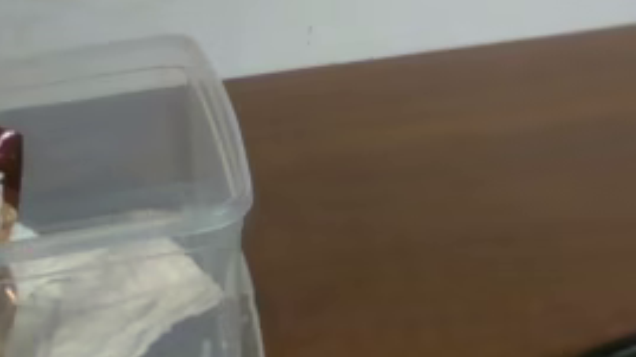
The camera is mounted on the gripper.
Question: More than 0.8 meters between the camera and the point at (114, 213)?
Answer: Nope

